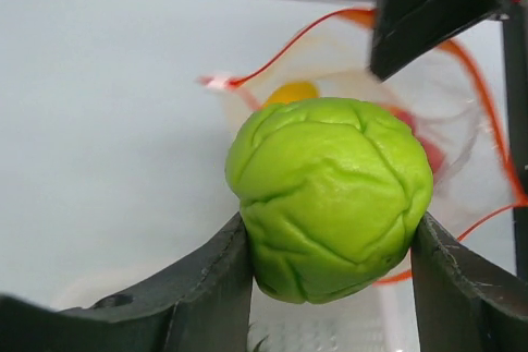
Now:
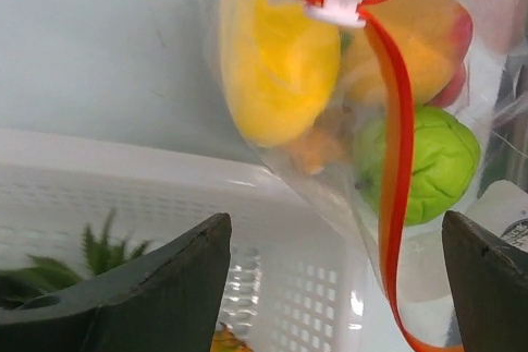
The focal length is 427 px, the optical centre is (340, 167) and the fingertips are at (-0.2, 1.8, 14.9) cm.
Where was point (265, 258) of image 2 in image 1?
[339, 331]
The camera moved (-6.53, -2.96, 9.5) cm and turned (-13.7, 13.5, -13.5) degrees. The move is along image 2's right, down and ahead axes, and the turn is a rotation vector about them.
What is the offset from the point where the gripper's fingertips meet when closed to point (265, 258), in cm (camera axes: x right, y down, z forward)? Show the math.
Same point in image 1: (339, 331)
Lens distortion: small
With the camera's turn undone = (339, 331) rotated by (13.7, -13.5, 13.5) degrees = (214, 210)
Shift in x = 214 - 265 = -51 px
Pixels from centre = 214 - 340 = -126 px
Depth = (focal length * move right - pixels from centre * move ahead) / shift = (427 * (-6.53) - (-126) * 9.5) / (-51) = (-2788.31 - (-1197)) / (-51) = -1591.31 / (-51) = 31.2 cm
Right of the camera = (x - centre x) * depth / focal length = (265 - 340) * 31.2 / 427 = -5.5 cm
Down from the camera = (y - centre y) * depth / focal length = (258 - 167) * 31.2 / 427 = 6.6 cm
Offset = (right, down, depth) - fingertips = (-5.5, 6.6, 31.2) - (-0.2, 1.8, 14.9) = (-5.3, 4.8, 16.3) cm
Between the fingers? no
